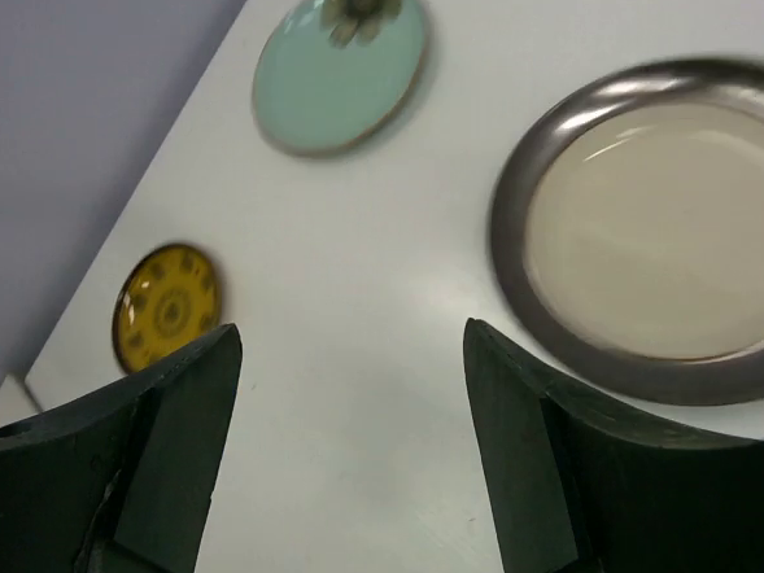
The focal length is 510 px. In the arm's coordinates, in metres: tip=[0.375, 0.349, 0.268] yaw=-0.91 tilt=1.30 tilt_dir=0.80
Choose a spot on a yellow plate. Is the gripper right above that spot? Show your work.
Yellow plate: at (169, 296)
Where the gripper would land: (528, 413)
Gap right in the picture ≈ -0.353 m
Gap up in the picture ≈ 0.142 m
Picture right, in the arm's axes = (cos(yaw), sin(yaw)) = (cos(-0.91), sin(-0.91)) = (0.614, -0.790)
Picture up, in the arm's axes = (-sin(yaw), cos(yaw)) = (0.790, 0.614)
Move = gap right × picture right + gap up × picture up = -0.353 × (0.614, -0.790) + 0.142 × (0.790, 0.614) = (-0.105, 0.366) m
New position = tip + move = (0.375, 0.349) + (-0.105, 0.366) = (0.270, 0.715) m
Length of the move = √((-0.105)² + 0.366²) = 0.381 m
Lined up (within 0.02 m)? 0.381 ≥ 0.02, so no
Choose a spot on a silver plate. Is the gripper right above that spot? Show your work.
Silver plate: at (746, 87)
Where the gripper would land: (528, 413)
Gap right in the picture ≈ 0.163 m
Gap up in the picture ≈ 0.179 m
Picture right, in the arm's axes = (cos(yaw), sin(yaw)) = (cos(-0.91), sin(-0.91)) = (0.614, -0.790)
Picture up, in the arm's axes = (-sin(yaw), cos(yaw)) = (0.790, 0.614)
Move = gap right × picture right + gap up × picture up = 0.163 × (0.614, -0.790) + 0.179 × (0.790, 0.614) = (0.241, -0.019) m
New position = tip + move = (0.375, 0.349) + (0.241, -0.019) = (0.616, 0.330) m
Length of the move = √(0.241² + (-0.019)²) = 0.242 m
Lined up (within 0.02 m)? 0.242 ≥ 0.02, so no
